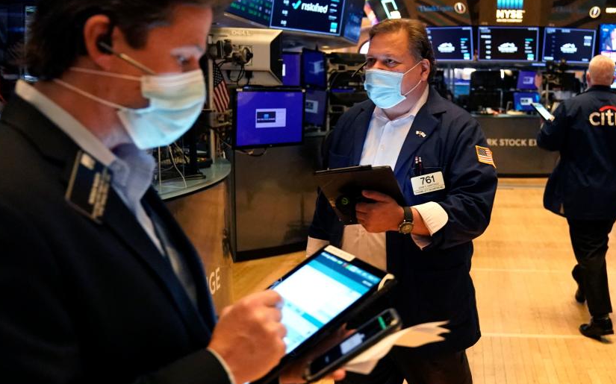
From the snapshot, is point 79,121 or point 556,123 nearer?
point 79,121

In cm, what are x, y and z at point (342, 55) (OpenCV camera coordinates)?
(40, -159, 730)

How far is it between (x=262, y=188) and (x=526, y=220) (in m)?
3.42

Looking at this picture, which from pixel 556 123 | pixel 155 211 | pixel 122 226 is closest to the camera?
pixel 122 226

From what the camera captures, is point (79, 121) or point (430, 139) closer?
point (79, 121)

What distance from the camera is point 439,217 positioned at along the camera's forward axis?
201 cm

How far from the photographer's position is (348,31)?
757 cm

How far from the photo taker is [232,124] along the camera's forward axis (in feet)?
16.4

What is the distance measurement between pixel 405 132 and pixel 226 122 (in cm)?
281

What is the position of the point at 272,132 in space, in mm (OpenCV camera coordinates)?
(-308, -514, 5430)

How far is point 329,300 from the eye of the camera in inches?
46.9

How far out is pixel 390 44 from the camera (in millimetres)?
2319

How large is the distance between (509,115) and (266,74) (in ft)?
21.9

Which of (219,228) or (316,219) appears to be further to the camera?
(219,228)

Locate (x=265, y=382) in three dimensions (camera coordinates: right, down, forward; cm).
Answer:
(-7, 31, 103)

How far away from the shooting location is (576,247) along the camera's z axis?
430 cm

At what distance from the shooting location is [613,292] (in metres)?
4.97

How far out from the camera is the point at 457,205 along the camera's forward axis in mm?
2052

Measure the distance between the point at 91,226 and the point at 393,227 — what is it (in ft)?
4.29

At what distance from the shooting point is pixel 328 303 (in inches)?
46.4

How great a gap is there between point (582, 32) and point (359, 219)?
1004cm

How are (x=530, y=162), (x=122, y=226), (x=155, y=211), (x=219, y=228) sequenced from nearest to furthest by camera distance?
1. (x=122, y=226)
2. (x=155, y=211)
3. (x=219, y=228)
4. (x=530, y=162)

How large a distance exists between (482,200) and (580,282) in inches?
121
